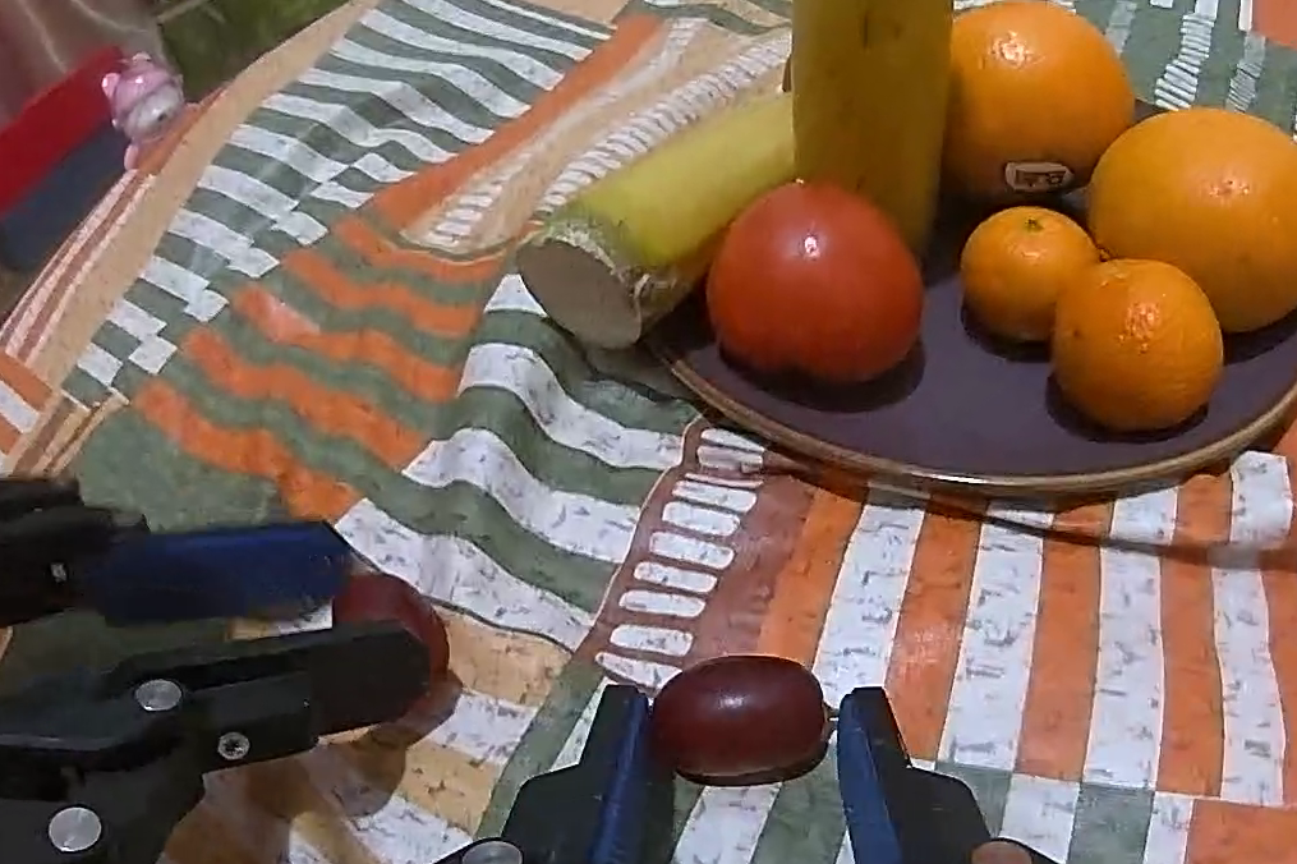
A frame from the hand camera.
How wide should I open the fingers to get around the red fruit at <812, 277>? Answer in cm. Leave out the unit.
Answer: 4.4
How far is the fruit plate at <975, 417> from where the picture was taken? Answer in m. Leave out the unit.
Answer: 0.164
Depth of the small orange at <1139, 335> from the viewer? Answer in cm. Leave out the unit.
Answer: 13.7
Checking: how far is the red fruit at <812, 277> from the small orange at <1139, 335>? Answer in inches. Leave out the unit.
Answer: 2.6
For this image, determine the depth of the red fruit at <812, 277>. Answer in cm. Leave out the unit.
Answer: 15.1
